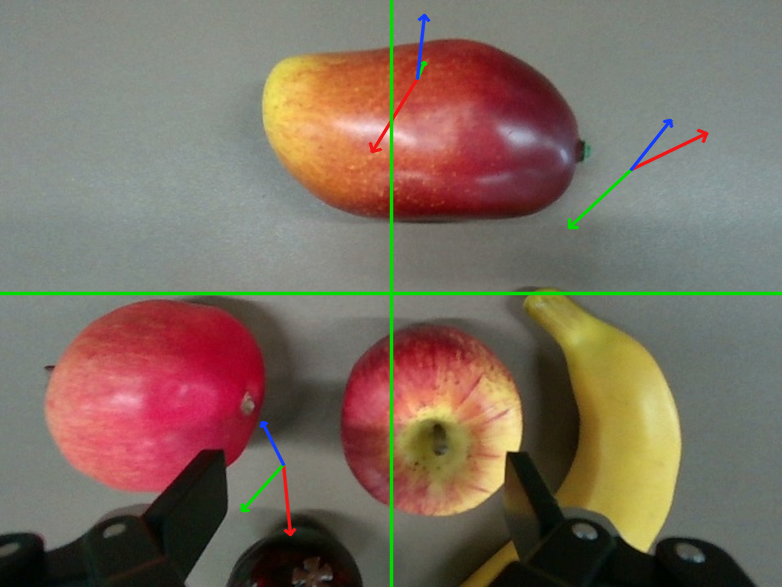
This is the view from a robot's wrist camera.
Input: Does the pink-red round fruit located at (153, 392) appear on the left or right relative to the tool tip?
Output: Left!
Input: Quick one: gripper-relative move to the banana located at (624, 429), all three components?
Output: I'd say 10.5 cm to the right, 0.6 cm up and 3.1 cm forward.
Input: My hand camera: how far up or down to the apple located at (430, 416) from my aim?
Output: You need 2.1 cm up.
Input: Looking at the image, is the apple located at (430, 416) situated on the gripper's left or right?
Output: Right, no doubt.
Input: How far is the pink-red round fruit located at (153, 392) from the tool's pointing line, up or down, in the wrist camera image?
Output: Offset is 3.0 cm up.
